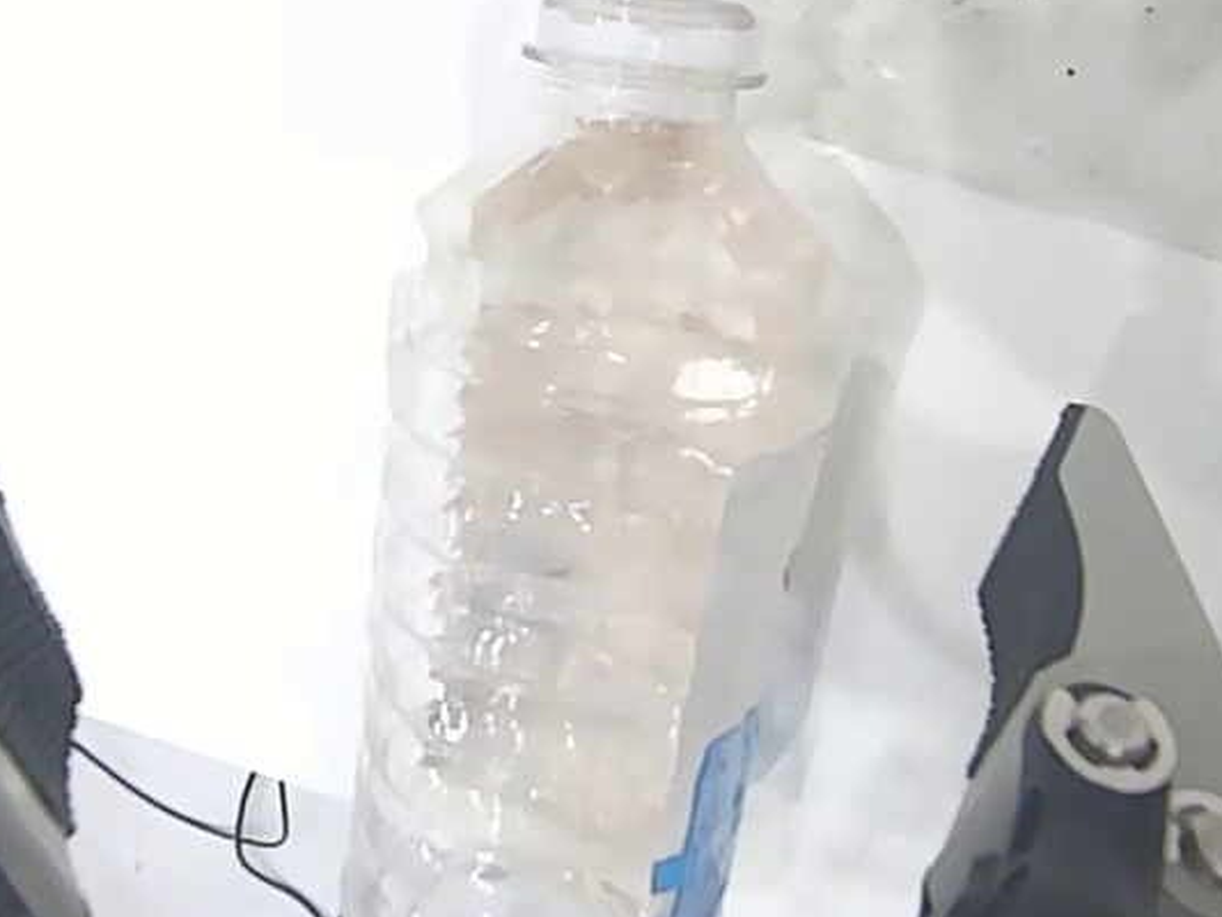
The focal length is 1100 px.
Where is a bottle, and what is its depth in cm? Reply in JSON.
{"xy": [615, 374], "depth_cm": 18.4}
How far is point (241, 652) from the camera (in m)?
0.257
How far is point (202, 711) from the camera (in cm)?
26.9
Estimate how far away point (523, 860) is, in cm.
16.2
